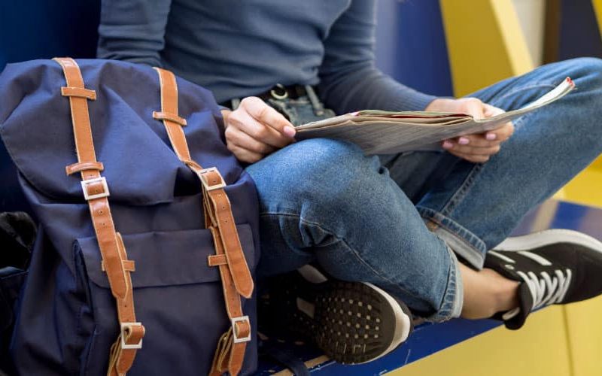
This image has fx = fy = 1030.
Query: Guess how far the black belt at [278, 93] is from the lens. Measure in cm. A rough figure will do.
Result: About 164 cm from the camera.
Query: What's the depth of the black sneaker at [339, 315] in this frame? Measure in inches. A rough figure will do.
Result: Its depth is about 54 in.
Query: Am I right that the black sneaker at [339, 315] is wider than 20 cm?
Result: No.
